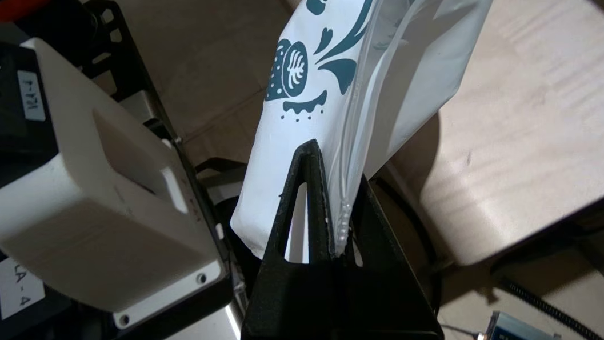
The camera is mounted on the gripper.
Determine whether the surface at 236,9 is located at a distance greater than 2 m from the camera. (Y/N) N
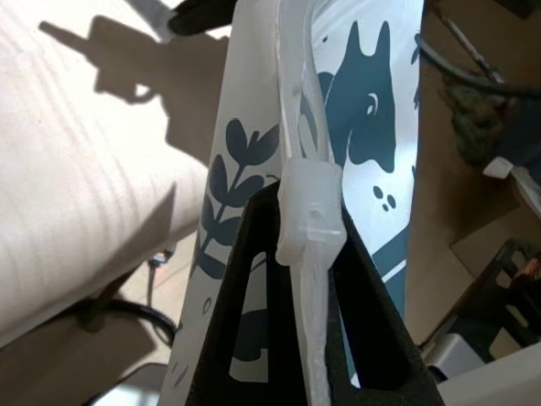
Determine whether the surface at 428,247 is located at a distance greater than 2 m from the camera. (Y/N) N
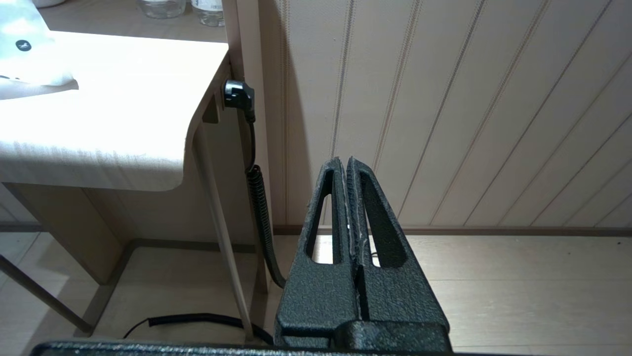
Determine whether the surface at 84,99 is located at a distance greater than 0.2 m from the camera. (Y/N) Y
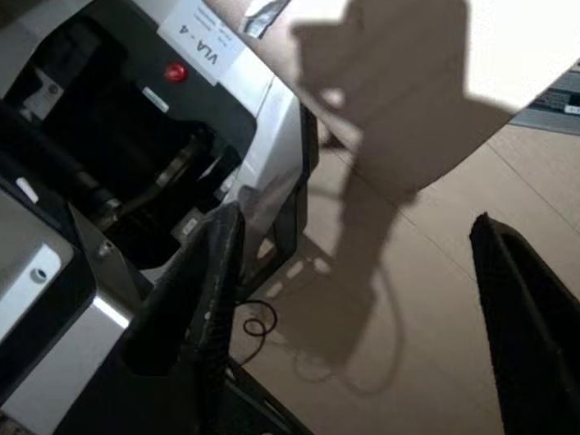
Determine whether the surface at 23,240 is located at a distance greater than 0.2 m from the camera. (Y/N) Y
